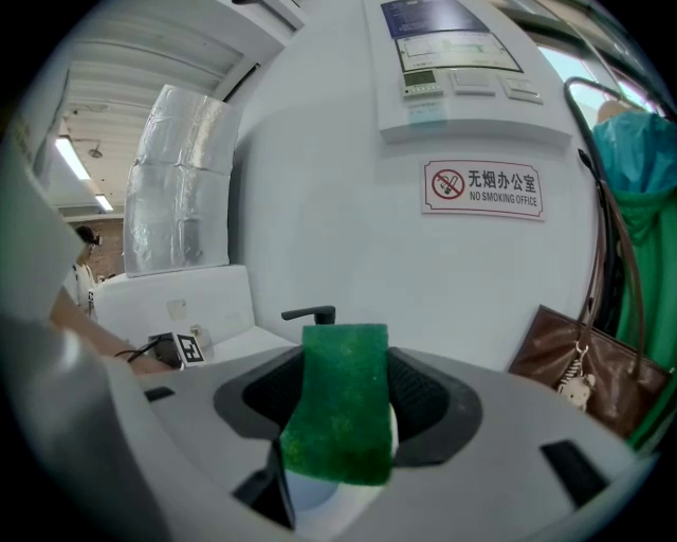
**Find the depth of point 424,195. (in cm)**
28cm.

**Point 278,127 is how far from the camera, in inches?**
18in.

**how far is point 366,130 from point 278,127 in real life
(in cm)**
39cm.

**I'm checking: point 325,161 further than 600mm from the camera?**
No.

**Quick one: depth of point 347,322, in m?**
0.39m.

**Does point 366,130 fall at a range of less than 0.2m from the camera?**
No.

